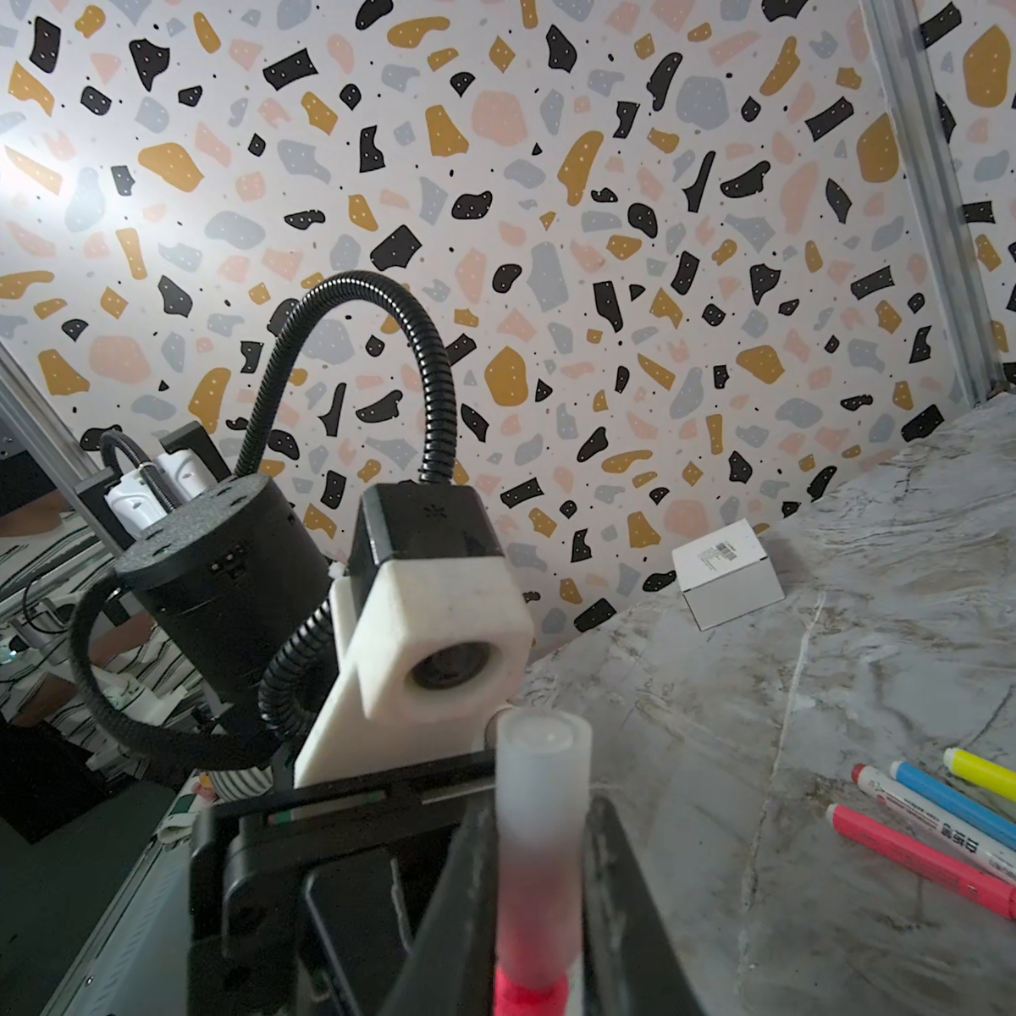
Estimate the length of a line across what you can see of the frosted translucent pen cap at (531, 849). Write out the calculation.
True size ≈ 1.2 cm
Endpoints: (500, 849), (580, 850)
Apparent size = √((580 − 500)² + (850 − 849)²) = 80 px
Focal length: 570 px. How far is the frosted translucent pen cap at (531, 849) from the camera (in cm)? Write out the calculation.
Distance from the camera = focal length × true size / apparent size = 570 × 1.2 / 80 = 8.6 cm
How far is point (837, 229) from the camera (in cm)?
68.5
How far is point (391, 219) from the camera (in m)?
0.646
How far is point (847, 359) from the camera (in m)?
0.728
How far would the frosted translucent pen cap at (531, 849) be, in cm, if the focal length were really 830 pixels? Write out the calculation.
Distance from the camera = focal length × true size / apparent size = 830 × 1.2 / 80 = 12.4 cm
